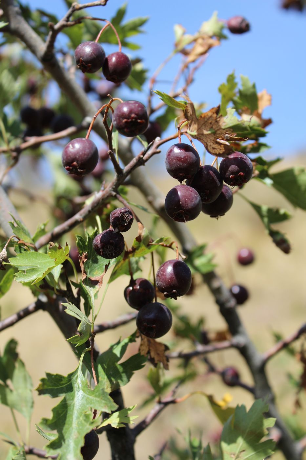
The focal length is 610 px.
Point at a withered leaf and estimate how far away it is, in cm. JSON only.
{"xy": [208, 130], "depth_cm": 20.4}
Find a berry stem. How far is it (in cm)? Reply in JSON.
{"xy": [154, 276], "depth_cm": 22.9}
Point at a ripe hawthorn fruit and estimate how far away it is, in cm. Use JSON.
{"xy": [183, 203], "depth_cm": 19.8}
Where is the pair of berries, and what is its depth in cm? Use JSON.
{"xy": [99, 60], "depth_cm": 23.5}
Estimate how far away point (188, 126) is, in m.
0.207
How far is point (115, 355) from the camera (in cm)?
21.6
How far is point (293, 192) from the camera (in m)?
0.297
